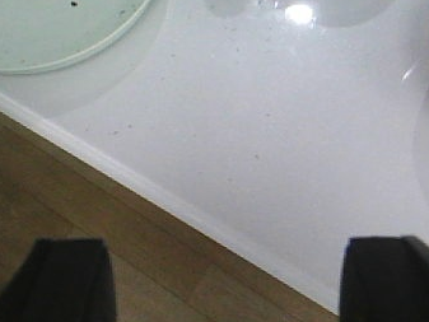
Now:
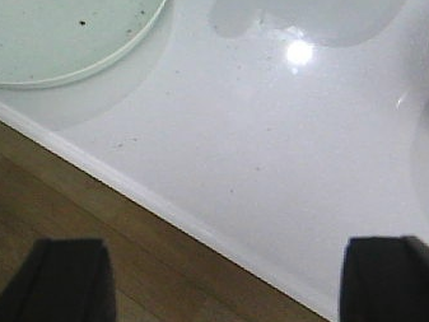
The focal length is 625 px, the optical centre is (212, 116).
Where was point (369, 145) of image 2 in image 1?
[371, 131]
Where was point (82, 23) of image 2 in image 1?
[73, 4]
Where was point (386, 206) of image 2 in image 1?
[387, 194]
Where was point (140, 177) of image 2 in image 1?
[136, 166]
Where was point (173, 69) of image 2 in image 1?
[169, 52]
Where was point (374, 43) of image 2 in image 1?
[377, 23]
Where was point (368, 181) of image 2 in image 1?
[369, 168]
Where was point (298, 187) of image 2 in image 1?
[298, 175]
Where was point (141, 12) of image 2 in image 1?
out of view
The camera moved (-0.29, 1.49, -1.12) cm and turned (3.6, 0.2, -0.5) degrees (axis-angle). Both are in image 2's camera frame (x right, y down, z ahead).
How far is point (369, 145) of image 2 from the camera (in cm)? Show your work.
Match in image 1: (371, 131)
Lens distortion: small
Corrected for the turn = (371, 131) rotated by (-3.6, -0.2, 0.5) degrees = (369, 172)
Shift in y = 172 - 145 = 27 px
Pixels from centre = 172 - 116 = 56 px
Depth = (focal length · move down - pixels from centre · move ahead) / shift = (625 · 1.49 - 56 · (-1.12)) / 27 = (931.25 - (-62.72)) / 27 = 993.97 / 27 = 36.8 cm
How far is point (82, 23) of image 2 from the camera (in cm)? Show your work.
Match in image 1: (73, 4)
Lens distortion: small
Corrected for the turn = (73, 4) rotated by (-3.6, -0.2, 0.5) degrees = (73, 43)
Shift in y = 43 - 23 = 20 px
Pixels from centre = 43 - 116 = -73 px
Depth = (focal length · move down - pixels from centre · move ahead) / shift = (625 · 1.49 - (-73) · (-1.12)) / 20 = (931.25 - 81.76) / 20 = 849.49 / 20 = 42.5 cm
